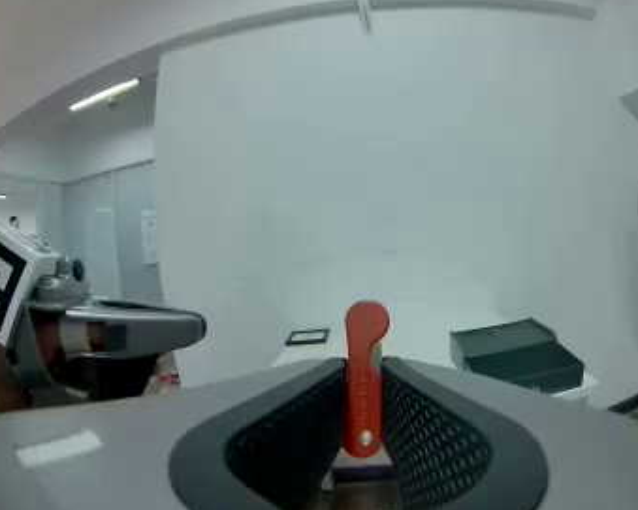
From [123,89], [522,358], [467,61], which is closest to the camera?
[522,358]

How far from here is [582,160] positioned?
0.841m

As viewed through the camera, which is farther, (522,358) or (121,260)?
(121,260)

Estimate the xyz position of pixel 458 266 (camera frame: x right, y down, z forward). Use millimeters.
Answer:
(516, 50, 979)

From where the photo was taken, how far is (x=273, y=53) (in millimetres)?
1043

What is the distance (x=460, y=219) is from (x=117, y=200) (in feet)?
12.999

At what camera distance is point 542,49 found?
824 mm

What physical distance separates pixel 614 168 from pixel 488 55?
0.773 meters

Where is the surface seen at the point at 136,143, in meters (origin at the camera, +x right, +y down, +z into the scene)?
(-2.305, -1.301, 3.155)

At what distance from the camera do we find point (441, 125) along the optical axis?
0.946 metres

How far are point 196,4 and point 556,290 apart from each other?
2084 mm

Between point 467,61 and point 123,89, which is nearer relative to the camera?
point 467,61

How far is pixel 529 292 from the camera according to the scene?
0.931 m

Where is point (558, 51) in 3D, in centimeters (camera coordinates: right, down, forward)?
(105.7, -91.8, 80.8)

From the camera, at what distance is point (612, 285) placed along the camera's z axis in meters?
0.848

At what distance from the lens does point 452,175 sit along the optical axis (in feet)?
3.135

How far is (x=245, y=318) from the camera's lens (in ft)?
3.738

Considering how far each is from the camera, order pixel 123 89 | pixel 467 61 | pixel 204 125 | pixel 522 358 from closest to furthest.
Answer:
pixel 522 358
pixel 467 61
pixel 204 125
pixel 123 89

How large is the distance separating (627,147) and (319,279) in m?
1.535

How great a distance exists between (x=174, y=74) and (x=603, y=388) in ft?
8.238

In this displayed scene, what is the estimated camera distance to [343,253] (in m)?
1.051

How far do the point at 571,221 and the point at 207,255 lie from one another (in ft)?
4.919

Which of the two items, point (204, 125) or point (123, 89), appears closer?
point (204, 125)
